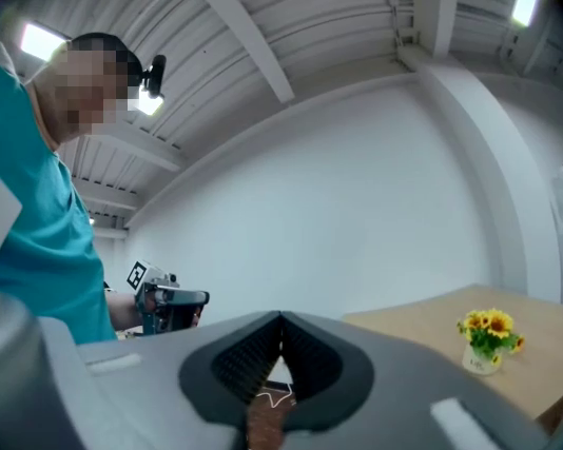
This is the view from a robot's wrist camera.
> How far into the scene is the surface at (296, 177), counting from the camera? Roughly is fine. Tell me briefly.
The camera is separated from the surface at (296, 177) by 133 centimeters.
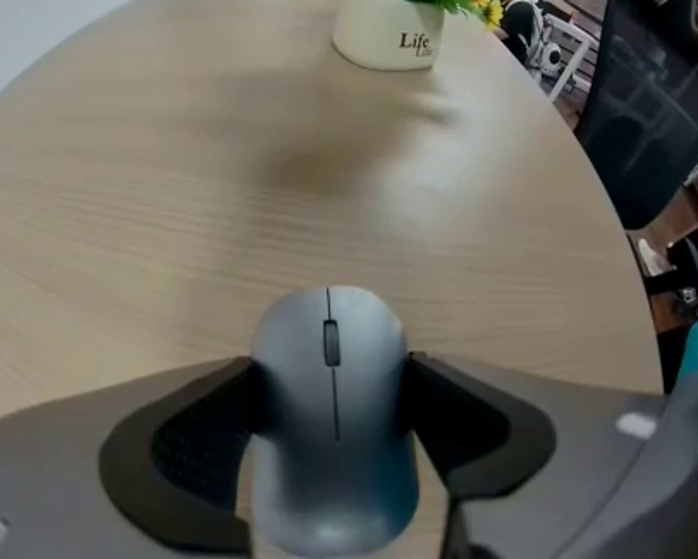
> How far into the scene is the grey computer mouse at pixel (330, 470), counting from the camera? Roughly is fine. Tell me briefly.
The camera is separated from the grey computer mouse at pixel (330, 470) by 8 centimeters.
